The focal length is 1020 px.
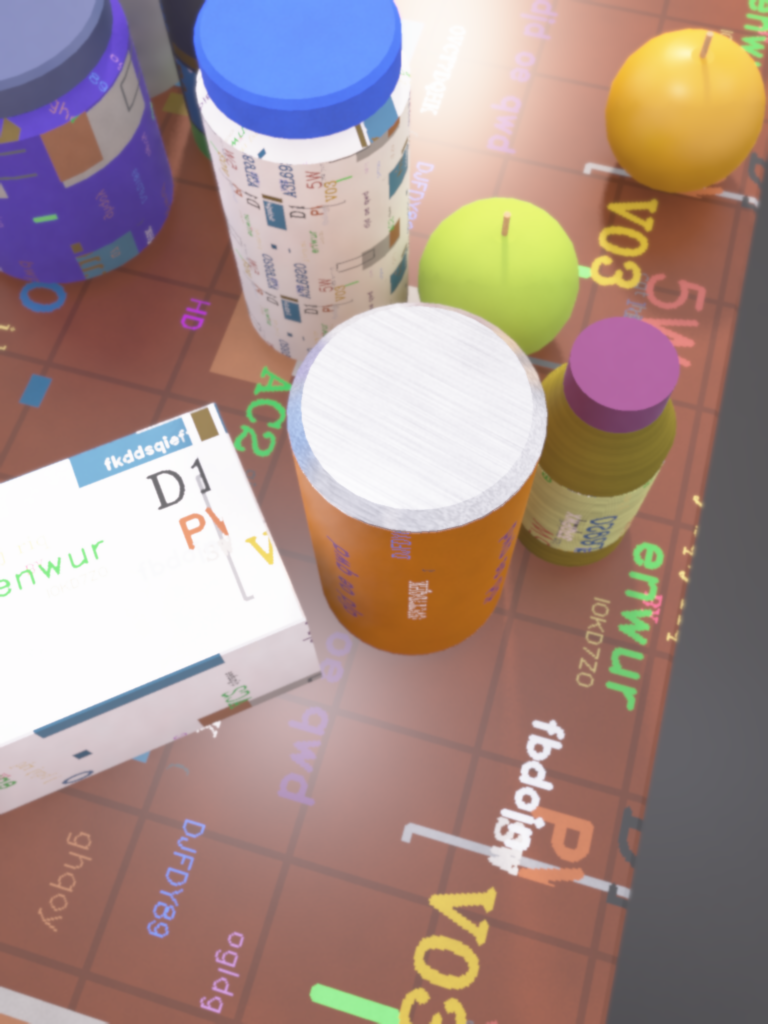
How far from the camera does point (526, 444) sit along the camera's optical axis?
9.89 inches

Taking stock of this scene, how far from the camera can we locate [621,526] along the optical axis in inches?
13.45

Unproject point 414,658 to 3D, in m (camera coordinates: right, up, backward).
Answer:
(0.011, -0.051, -0.355)

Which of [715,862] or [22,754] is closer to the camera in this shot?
[22,754]

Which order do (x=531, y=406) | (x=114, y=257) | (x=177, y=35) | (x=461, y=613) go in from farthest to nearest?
(x=114, y=257)
(x=177, y=35)
(x=461, y=613)
(x=531, y=406)

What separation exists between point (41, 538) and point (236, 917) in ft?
0.439

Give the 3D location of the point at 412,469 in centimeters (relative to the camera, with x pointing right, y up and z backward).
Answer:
(0.7, 1.0, -24.9)

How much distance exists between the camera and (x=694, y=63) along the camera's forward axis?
385mm

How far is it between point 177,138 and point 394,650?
0.829 feet

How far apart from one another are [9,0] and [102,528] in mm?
183

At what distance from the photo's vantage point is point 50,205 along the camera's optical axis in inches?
14.63

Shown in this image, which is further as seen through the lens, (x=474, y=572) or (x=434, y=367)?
(x=474, y=572)

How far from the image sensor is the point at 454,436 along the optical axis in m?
0.252

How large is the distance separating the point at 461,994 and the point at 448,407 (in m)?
0.184

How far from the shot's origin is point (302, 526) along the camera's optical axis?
375 mm

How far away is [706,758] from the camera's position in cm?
126.0

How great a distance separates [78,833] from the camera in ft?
1.095
